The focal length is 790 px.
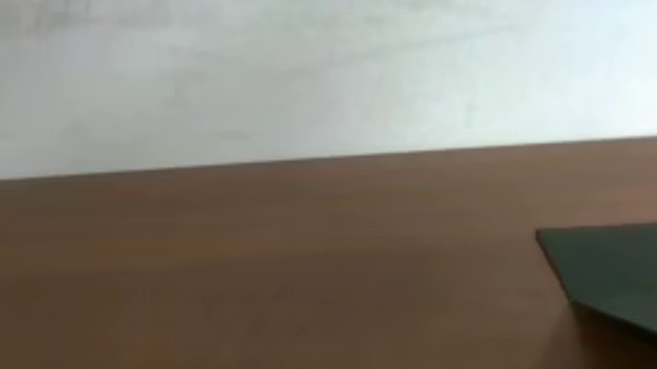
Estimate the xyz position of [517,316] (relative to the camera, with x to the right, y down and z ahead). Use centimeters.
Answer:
(10.1, 7.1, 41.7)

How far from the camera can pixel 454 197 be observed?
0.549 metres

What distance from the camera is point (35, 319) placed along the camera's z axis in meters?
0.434

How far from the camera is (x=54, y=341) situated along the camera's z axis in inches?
16.32

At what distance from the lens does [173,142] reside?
600 mm

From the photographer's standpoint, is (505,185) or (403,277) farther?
(505,185)

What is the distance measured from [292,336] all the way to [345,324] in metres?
0.030

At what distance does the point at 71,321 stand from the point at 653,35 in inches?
18.02

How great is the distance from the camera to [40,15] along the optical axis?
1.827 feet

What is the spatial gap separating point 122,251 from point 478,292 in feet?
0.735

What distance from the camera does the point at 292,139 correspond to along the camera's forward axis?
0.607 metres

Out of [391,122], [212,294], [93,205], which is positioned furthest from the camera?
[391,122]

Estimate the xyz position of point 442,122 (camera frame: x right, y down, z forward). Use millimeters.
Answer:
(87, -46, 611)

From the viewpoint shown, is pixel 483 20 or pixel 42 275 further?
pixel 483 20

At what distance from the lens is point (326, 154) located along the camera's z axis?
0.613m

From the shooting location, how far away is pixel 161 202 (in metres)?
0.558

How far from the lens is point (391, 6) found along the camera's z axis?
1.882ft

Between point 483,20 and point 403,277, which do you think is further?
point 483,20

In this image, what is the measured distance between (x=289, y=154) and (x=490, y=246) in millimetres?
191

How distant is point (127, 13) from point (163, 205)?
0.136 m

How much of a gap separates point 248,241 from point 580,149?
0.909 ft

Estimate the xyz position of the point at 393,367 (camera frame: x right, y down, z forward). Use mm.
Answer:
(32, 91, 383)

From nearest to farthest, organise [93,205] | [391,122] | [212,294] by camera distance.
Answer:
[212,294] < [93,205] < [391,122]
